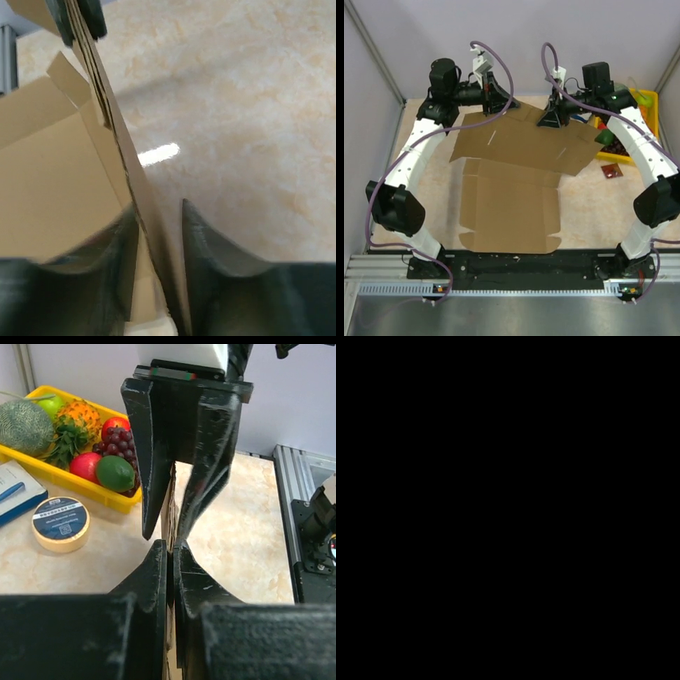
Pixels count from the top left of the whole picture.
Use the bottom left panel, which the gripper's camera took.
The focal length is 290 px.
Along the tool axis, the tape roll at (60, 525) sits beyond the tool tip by 230 mm.
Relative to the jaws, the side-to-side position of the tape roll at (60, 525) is 203 mm left.
